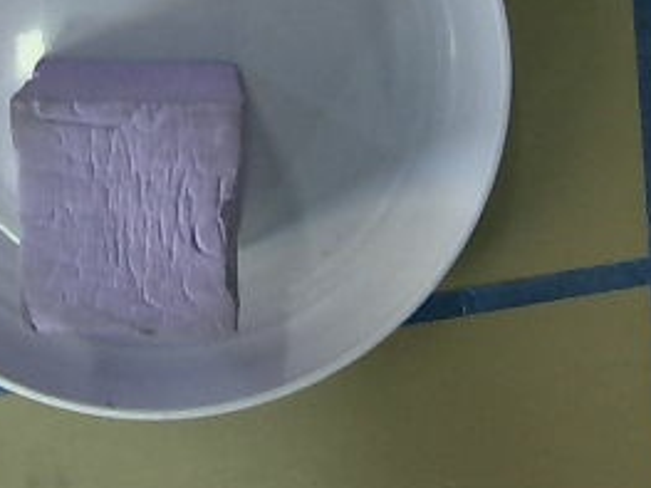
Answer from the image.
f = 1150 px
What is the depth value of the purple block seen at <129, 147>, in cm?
Somewhere near 30.9 centimetres.
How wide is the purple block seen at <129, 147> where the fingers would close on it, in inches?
That'd be about 2.3 inches.
